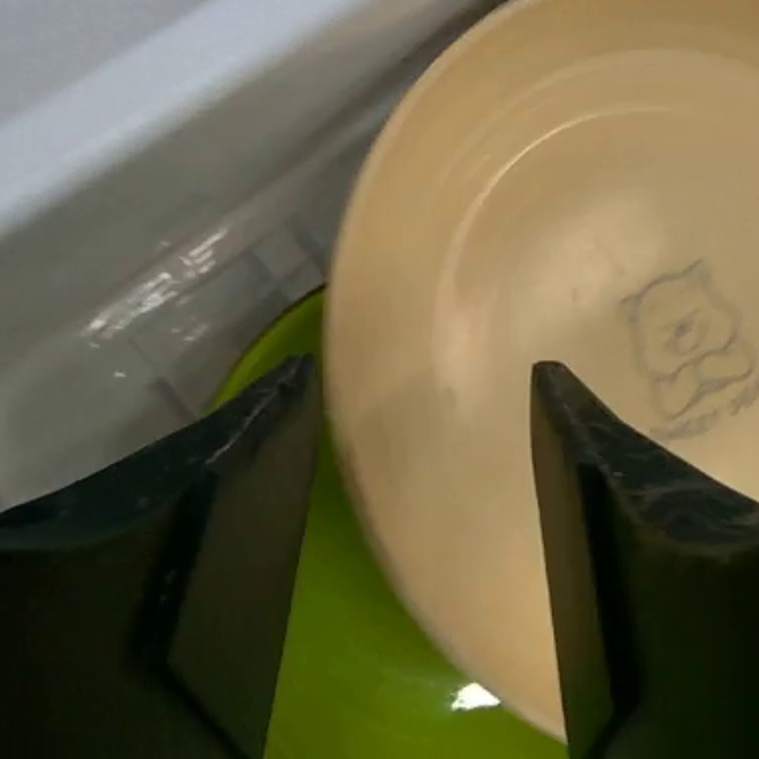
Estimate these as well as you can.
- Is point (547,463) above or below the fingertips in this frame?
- below
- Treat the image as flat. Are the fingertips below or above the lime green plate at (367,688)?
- above
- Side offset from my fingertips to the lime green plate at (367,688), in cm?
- left by 1.5 centimetres
